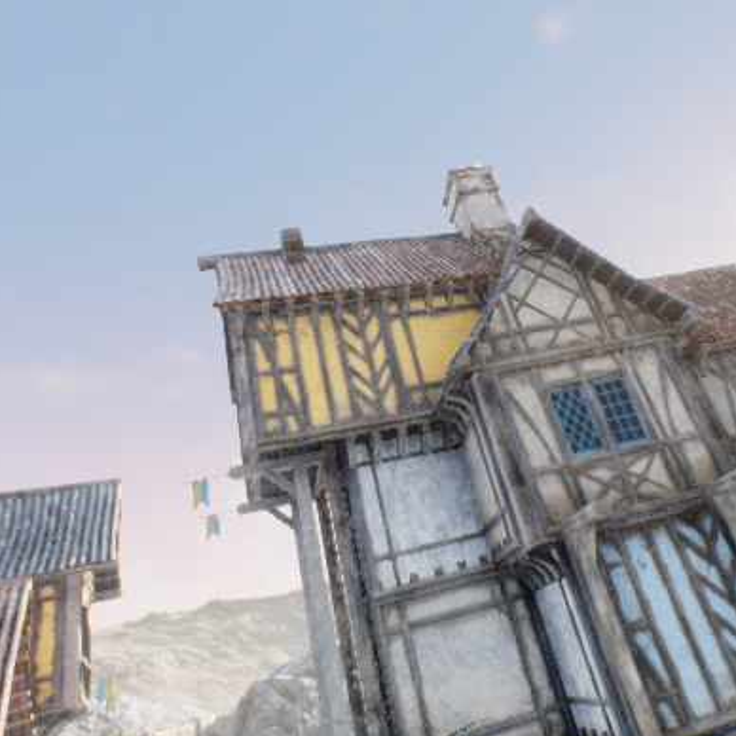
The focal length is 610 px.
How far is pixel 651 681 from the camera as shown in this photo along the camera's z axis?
924 cm

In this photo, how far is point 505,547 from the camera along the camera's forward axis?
10845 millimetres

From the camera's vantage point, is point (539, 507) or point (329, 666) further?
point (329, 666)

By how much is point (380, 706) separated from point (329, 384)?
5.67 m

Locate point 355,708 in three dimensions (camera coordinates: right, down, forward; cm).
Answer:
(-18, 687, 1333)

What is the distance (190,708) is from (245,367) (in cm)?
5763

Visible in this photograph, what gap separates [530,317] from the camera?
1167 centimetres

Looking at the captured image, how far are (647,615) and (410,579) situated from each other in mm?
4074

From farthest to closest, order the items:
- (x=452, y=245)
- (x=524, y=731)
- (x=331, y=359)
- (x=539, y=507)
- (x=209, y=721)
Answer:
(x=209, y=721) → (x=452, y=245) → (x=331, y=359) → (x=524, y=731) → (x=539, y=507)

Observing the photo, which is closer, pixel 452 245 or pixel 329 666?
pixel 329 666

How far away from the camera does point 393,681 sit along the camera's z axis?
10891mm

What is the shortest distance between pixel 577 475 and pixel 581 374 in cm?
190

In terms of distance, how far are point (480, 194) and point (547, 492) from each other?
391 inches

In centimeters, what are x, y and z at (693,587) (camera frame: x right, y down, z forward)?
(523, 346, 980)

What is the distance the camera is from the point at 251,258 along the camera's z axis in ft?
52.7

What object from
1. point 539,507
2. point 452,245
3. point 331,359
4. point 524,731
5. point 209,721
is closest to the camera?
point 539,507

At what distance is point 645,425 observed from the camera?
10748mm

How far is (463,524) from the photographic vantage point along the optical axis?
40.1ft

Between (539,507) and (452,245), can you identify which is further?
(452,245)

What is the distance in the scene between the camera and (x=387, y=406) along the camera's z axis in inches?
492

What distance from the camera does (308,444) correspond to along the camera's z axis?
12.3 meters

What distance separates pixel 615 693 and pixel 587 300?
21.9 feet

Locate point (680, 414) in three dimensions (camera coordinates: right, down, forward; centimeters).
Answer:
(572, 82, 1086)
